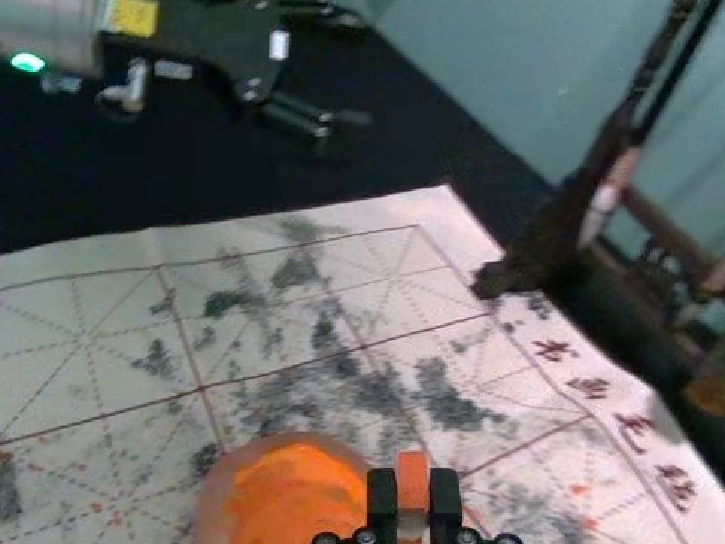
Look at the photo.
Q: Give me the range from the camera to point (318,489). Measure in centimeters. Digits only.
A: 26.8
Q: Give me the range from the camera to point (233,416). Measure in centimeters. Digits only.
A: 30.5
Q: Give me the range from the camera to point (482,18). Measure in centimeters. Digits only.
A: 59.6
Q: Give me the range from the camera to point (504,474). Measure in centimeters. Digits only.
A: 30.2
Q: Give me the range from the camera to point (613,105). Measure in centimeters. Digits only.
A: 47.6
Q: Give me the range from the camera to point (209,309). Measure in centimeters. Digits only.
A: 35.9
